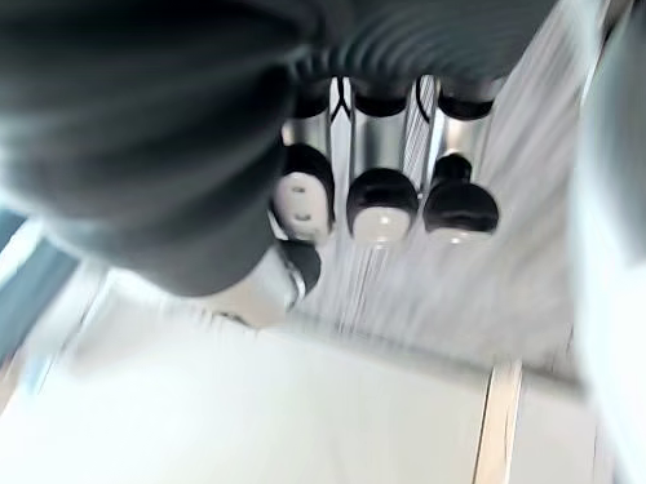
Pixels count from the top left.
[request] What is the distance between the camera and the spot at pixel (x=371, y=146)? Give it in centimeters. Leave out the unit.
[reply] 14.0
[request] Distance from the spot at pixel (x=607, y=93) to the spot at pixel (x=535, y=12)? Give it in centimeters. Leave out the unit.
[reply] 16.3
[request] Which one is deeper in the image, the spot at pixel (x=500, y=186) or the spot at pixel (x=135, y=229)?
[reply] spot at pixel (x=500, y=186)
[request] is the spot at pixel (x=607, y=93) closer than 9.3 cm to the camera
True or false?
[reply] false
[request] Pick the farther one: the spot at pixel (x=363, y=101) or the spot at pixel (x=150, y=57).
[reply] spot at pixel (x=363, y=101)
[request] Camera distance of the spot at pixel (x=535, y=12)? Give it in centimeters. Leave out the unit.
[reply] 7.4
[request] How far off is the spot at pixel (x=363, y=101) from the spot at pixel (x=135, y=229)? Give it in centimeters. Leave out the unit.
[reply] 8.3
